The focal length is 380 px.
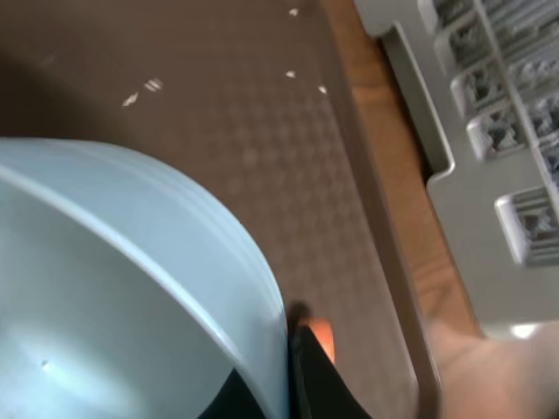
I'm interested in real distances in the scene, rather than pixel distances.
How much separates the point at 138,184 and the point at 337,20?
1.116 ft

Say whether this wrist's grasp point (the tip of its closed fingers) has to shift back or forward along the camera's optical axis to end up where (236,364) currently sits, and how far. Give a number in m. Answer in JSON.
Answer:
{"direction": "back", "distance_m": 0.030}

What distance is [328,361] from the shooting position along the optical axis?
0.072m

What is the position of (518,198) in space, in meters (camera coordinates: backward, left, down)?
(-0.307, -0.196, -0.009)

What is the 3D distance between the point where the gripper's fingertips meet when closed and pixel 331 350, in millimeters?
160

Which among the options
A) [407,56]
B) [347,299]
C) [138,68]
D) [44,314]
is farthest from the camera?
[407,56]

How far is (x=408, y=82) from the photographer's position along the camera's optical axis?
1.185 ft

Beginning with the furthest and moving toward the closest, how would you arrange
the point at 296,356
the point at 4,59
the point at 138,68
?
the point at 138,68 → the point at 4,59 → the point at 296,356

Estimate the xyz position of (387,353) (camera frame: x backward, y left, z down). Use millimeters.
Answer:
(-296, -85, 113)

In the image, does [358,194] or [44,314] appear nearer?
[44,314]

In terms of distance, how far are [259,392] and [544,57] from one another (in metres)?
0.646

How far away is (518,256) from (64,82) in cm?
36.1

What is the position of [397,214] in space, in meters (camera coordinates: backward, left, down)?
(-0.342, -0.107, 0.005)

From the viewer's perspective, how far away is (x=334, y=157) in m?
0.316

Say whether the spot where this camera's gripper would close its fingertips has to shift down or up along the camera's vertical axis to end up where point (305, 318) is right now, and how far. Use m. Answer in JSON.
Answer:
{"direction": "down", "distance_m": 0.038}

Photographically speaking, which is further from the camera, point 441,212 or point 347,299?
point 441,212

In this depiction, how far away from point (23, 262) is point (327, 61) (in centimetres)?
29.0

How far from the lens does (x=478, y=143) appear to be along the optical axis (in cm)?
32.1

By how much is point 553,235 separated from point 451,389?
155 millimetres

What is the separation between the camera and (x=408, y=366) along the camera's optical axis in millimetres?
304

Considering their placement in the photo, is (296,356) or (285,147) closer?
(296,356)

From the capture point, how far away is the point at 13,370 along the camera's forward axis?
0.107 meters

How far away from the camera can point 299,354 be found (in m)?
0.074

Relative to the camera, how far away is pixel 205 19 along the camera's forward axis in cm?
27.9

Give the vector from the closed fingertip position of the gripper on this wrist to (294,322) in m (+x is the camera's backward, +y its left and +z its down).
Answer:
(-0.165, -0.011, 0.044)

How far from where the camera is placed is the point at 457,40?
1.040ft

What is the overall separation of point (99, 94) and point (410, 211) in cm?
27.1
